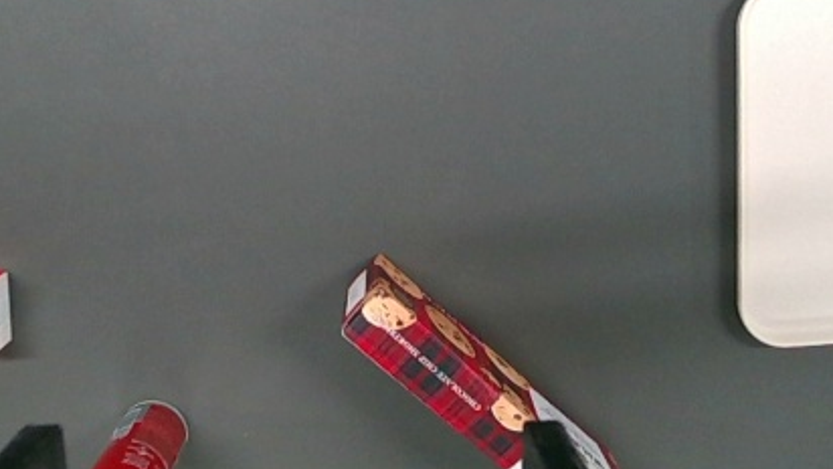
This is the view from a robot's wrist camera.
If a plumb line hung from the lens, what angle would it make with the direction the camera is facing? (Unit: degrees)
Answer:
14
